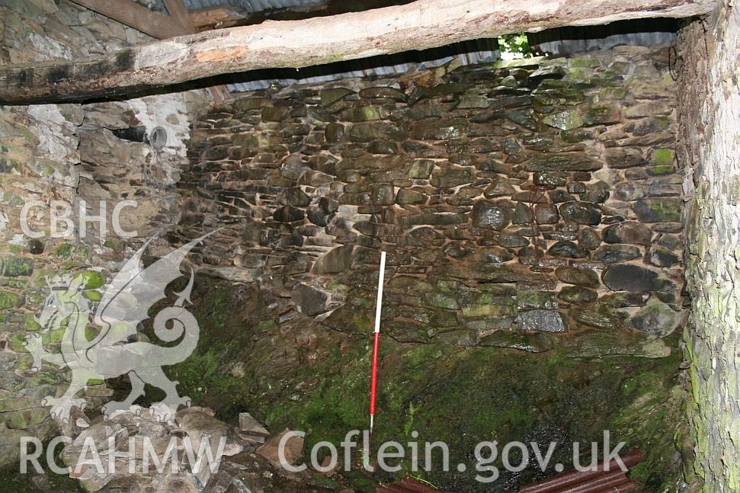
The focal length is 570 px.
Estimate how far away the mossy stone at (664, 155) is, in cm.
397.1
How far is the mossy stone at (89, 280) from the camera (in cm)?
479.7
